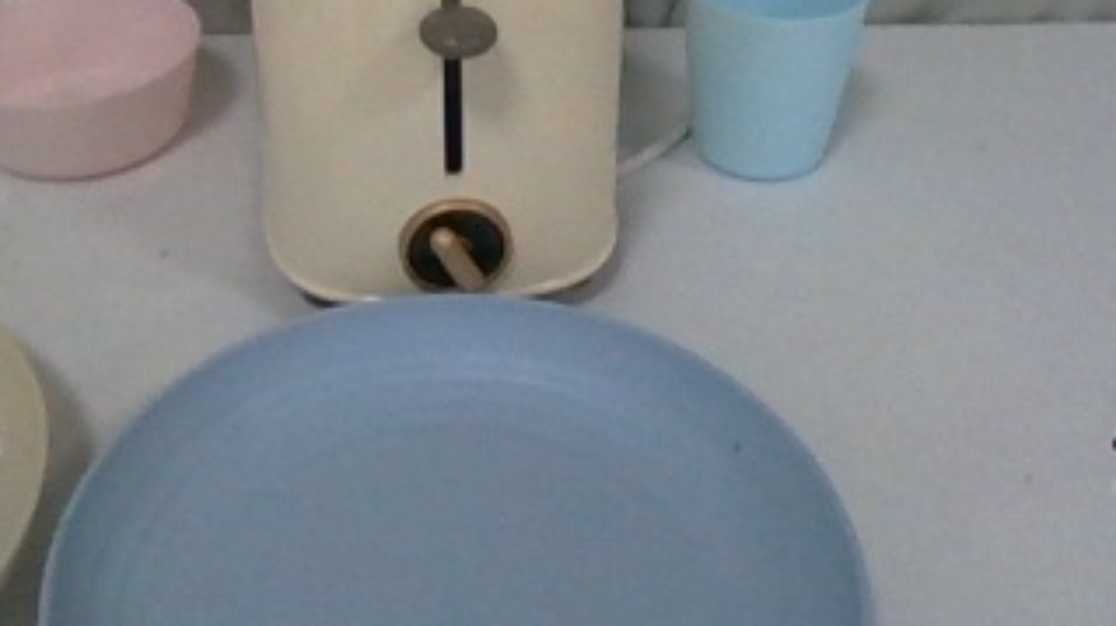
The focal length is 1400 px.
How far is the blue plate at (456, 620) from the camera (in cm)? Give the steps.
Real span ≈ 22.1 cm
Edges: (43, 612), (869, 612)
Span in pixels = 869 - 43 = 826 px
Distance = focal length · real span / span in pixels = 1400 · 22.1 / 826 = 37.5 cm
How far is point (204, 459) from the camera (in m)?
0.436
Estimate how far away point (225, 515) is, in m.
0.423
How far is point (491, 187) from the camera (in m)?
0.480
